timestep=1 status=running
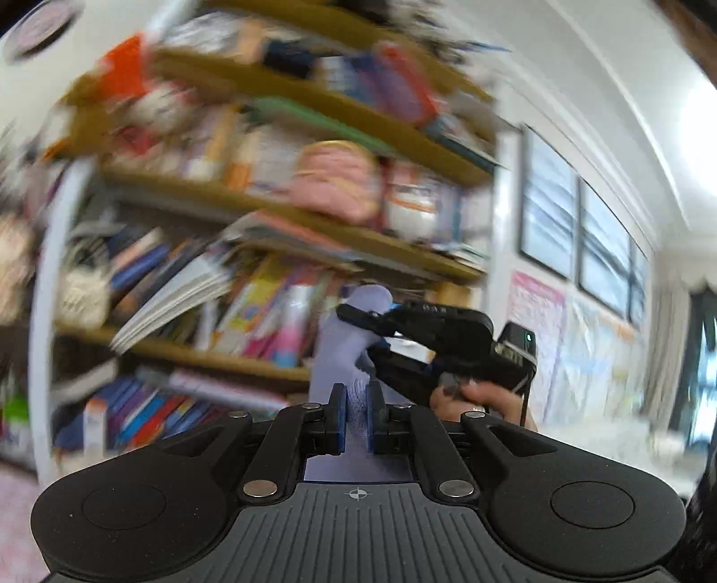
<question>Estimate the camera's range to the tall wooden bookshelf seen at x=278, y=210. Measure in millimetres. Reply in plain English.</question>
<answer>In camera coordinates, the tall wooden bookshelf seen at x=278, y=210 has a depth of 554 mm.</answer>
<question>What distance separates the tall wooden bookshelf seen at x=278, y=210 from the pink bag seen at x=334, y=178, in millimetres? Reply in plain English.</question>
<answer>The straight-line distance between the tall wooden bookshelf seen at x=278, y=210 and the pink bag seen at x=334, y=178 is 115 mm.</answer>
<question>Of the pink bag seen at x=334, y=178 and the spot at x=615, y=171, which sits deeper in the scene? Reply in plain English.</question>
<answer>Of the pink bag seen at x=334, y=178 and the spot at x=615, y=171, the one sitting further away is the spot at x=615, y=171.</answer>
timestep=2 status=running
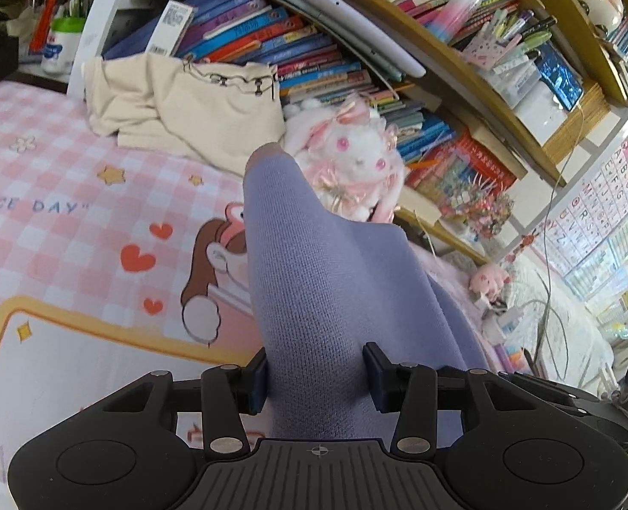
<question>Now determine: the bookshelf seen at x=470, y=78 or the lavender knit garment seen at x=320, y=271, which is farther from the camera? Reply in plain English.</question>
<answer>Of the bookshelf seen at x=470, y=78 and the lavender knit garment seen at x=320, y=271, the camera is farther from the bookshelf.</answer>
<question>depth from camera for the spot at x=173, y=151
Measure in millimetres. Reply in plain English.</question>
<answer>From the lens, the spot at x=173, y=151 is about 378 mm away.</answer>
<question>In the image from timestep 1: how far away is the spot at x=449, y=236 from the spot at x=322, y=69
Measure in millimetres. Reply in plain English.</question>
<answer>Measured point to point, the spot at x=322, y=69 and the spot at x=449, y=236 are 490 mm apart.</answer>
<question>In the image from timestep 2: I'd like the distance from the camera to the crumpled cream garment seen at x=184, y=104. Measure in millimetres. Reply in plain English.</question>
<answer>Along the camera's viewing axis, the crumpled cream garment seen at x=184, y=104 is 380 mm out.</answer>
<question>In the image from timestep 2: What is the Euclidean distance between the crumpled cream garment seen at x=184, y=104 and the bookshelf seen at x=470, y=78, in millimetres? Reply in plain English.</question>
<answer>The crumpled cream garment seen at x=184, y=104 and the bookshelf seen at x=470, y=78 sit about 433 mm from each other.</answer>
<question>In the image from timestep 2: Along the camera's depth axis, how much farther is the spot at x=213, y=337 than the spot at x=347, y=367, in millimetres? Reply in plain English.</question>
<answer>The additional distance from the camera to the spot at x=213, y=337, beyond the spot at x=347, y=367, is 121 mm.</answer>
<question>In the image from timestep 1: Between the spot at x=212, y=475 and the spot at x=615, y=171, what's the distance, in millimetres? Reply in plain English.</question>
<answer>The straight-line distance between the spot at x=212, y=475 and the spot at x=615, y=171 is 2743 mm.</answer>
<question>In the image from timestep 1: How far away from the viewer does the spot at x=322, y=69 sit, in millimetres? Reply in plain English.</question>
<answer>Judging by eye, the spot at x=322, y=69 is 596 mm from the camera.</answer>
